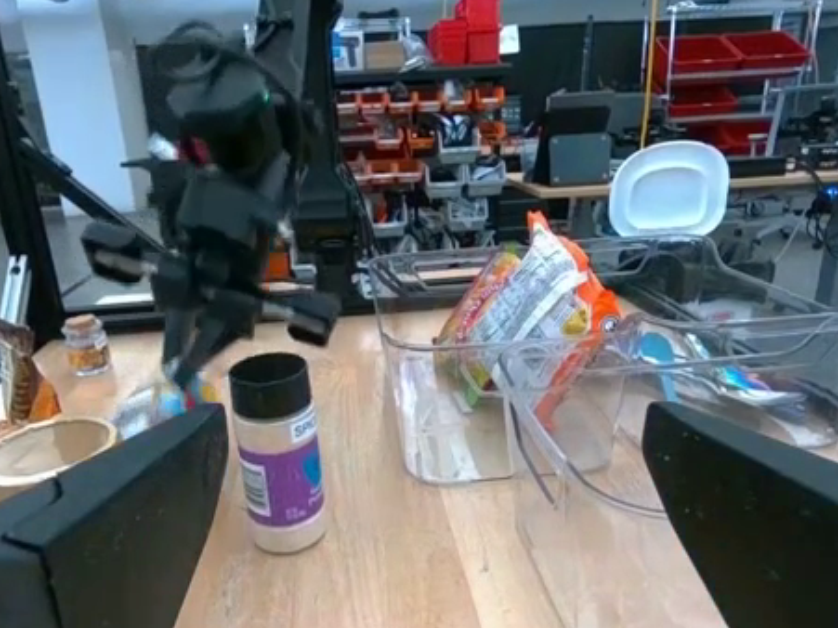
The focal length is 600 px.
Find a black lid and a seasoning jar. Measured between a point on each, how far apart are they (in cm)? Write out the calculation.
Black lid: pixel (268, 376), depth ≈ 33.7 cm
Seasoning jar: pixel (86, 339), depth ≈ 62.8 cm
Gap in the image plane ≈ 24.7 cm
Depth gap = 62.8 - 33.7 = 29.1 cm
Distance = √(gap in the image plane² + depth gap²) = √(24.7² + 29.1²) = 38.2 cm
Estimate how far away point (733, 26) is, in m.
5.107
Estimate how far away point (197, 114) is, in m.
0.367
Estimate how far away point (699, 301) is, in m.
0.671
